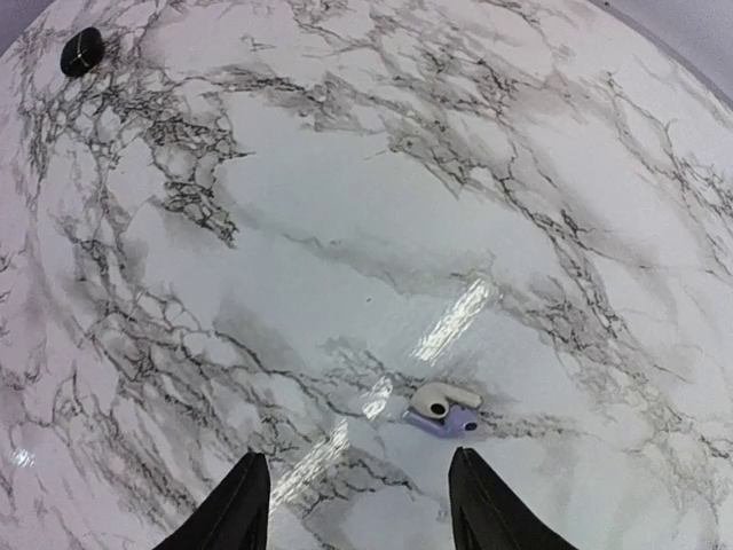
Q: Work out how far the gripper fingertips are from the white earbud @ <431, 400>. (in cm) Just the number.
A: 8
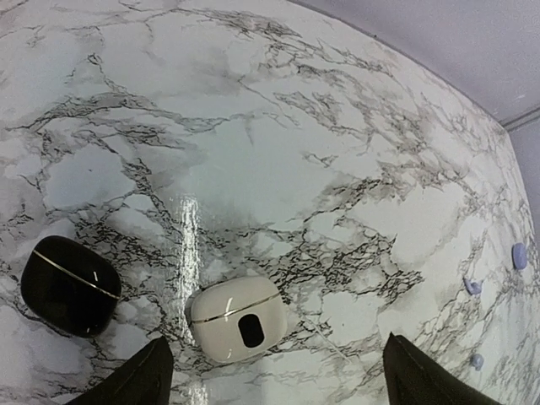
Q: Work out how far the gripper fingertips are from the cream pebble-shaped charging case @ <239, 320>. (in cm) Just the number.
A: 5
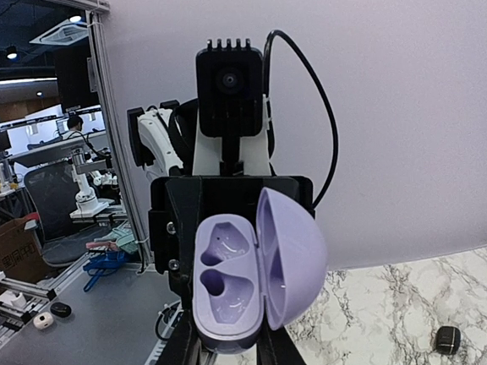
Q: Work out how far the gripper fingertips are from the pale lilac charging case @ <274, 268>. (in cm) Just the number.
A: 3
